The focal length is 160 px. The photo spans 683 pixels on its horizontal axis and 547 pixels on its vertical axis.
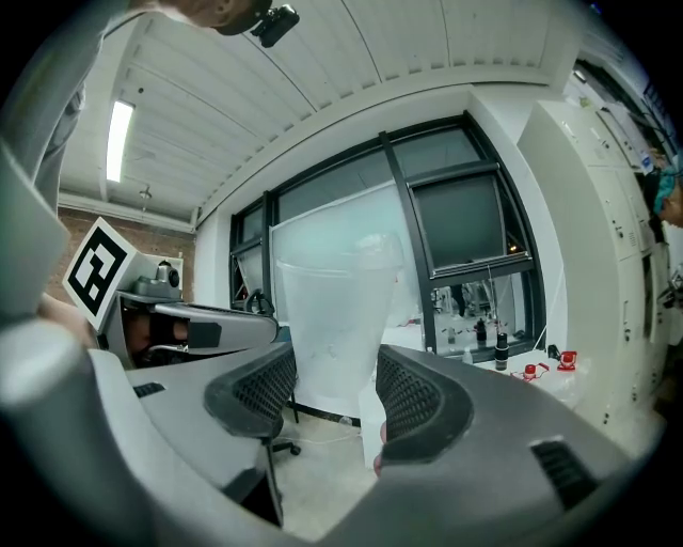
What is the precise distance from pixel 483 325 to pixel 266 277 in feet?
7.67

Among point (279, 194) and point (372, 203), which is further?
point (279, 194)

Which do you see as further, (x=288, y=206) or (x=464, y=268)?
(x=288, y=206)

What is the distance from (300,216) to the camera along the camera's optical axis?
1819 millimetres

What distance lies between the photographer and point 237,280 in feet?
7.76

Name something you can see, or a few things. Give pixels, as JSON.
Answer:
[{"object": "cup", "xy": [335, 321]}]

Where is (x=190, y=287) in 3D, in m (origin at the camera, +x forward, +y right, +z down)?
(2.397, -2.855, 0.354)

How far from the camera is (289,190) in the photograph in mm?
2056

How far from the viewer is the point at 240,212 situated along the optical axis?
97.30 inches

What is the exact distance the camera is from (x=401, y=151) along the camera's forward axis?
139.6 cm

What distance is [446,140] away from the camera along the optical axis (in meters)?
1.19

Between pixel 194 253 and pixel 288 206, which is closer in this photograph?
pixel 288 206

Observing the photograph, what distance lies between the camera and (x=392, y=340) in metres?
0.59

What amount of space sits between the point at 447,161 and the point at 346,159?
3.518 ft

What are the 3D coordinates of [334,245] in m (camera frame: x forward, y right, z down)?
(1.580, -0.060, -0.240)

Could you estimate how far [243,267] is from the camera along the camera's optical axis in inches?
94.08

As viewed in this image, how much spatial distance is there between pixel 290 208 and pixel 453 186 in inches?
73.02

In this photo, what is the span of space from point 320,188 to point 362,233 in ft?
2.80
